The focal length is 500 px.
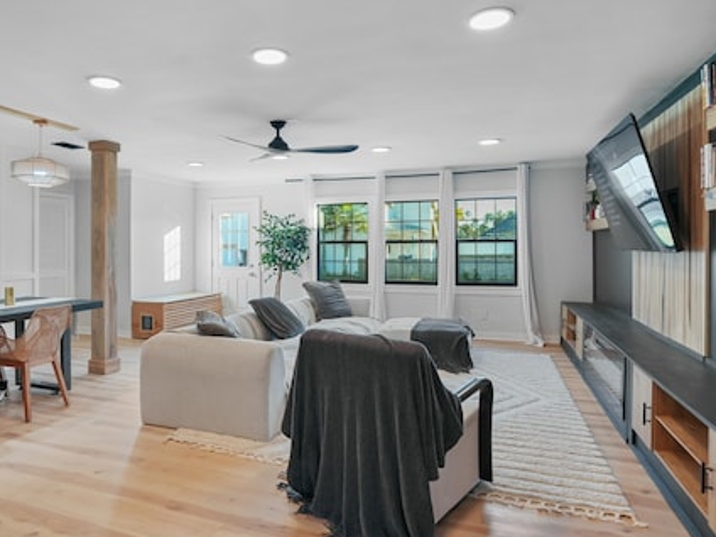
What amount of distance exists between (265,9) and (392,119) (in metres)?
2.22

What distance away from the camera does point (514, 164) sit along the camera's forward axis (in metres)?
6.83

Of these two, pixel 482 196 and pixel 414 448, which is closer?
pixel 414 448

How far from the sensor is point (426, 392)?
2.25m

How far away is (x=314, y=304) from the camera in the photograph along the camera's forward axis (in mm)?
6037

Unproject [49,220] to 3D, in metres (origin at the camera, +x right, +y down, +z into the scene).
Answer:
(-4.27, -0.66, 6.36)

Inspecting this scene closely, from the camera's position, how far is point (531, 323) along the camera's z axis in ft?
22.5

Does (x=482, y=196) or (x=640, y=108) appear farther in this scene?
(x=482, y=196)

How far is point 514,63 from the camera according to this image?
301 cm

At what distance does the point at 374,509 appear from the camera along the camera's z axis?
2355mm

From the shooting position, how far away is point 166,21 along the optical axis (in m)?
2.21

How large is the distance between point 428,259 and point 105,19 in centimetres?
573

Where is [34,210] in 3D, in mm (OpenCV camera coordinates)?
(-3906, -699, 5511)

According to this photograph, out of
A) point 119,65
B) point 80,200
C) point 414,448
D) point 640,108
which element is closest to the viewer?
point 414,448

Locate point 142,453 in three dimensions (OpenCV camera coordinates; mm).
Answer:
(-1399, 1188, 3135)

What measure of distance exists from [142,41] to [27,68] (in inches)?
35.9

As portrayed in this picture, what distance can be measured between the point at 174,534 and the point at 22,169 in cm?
340

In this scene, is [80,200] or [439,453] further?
[80,200]

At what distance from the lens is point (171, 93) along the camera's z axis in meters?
3.30

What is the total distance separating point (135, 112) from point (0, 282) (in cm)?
299

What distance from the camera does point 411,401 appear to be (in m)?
2.25

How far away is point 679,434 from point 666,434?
29cm

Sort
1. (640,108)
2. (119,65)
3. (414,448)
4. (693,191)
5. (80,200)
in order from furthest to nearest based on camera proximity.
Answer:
(80,200) > (640,108) > (693,191) > (119,65) > (414,448)
